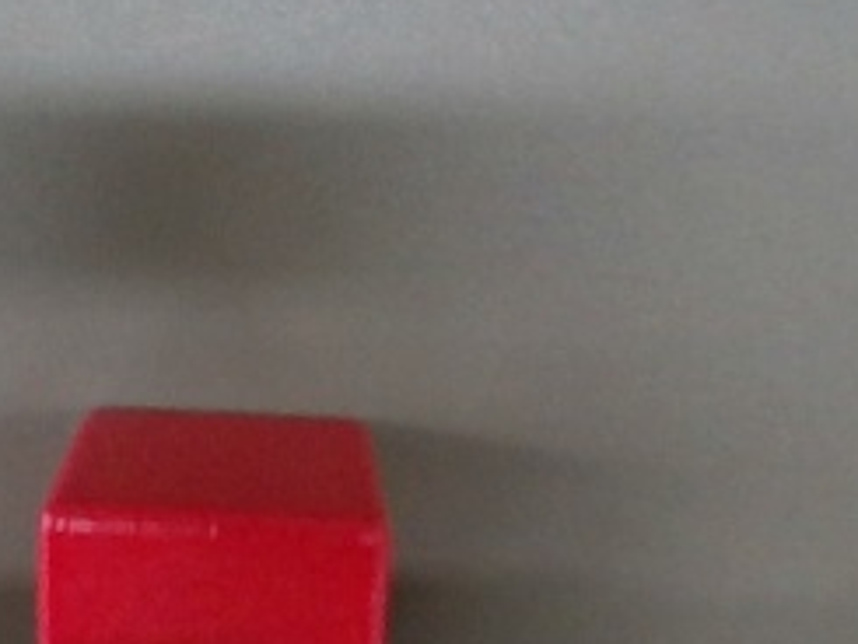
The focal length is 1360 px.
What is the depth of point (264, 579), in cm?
19.2
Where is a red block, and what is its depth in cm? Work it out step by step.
Pixel: (215, 547)
Opposite edges: (40, 608), (383, 623)
Span in pixels = sqrt((383 - 40)**2 + (623 - 608)**2) = 343 px
Real span ~ 4.9 cm
Depth = focal length * real span / span in pixels = 1360 * 4.9 / 343 = 19.4 cm
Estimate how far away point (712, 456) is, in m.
0.238
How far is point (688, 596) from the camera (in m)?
0.245
